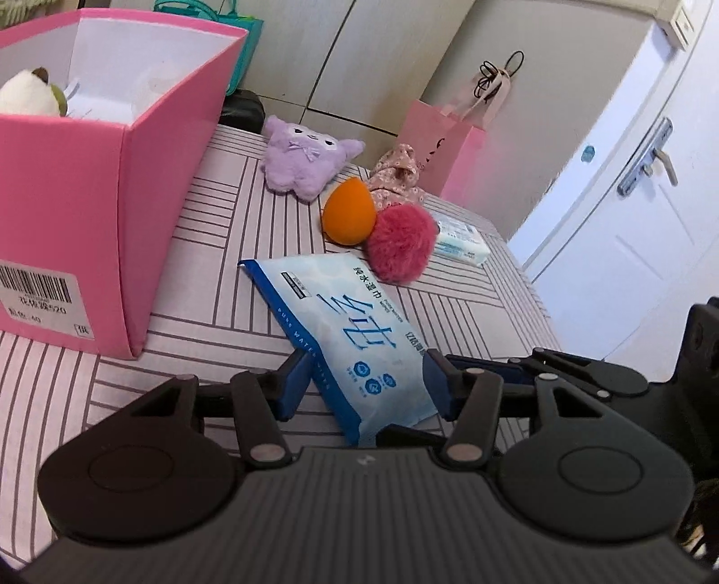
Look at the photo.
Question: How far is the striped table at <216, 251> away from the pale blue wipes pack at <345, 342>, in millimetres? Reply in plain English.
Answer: The distance separating the striped table at <216, 251> and the pale blue wipes pack at <345, 342> is roughly 99mm.

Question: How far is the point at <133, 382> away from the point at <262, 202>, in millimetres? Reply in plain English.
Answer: The distance separating the point at <133, 382> and the point at <262, 202> is roughly 172mm.

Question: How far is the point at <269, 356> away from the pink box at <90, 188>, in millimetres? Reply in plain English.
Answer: The distance separating the point at <269, 356> and the pink box at <90, 188> is roughly 121mm.

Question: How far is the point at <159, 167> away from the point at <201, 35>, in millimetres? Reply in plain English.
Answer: The distance separating the point at <159, 167> and the point at <201, 35> is roughly 248mm.

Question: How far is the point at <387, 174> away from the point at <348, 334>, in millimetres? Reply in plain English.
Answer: The distance separating the point at <387, 174> and the point at <348, 334> is roughly 167mm.

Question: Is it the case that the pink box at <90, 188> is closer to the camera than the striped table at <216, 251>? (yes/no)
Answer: yes

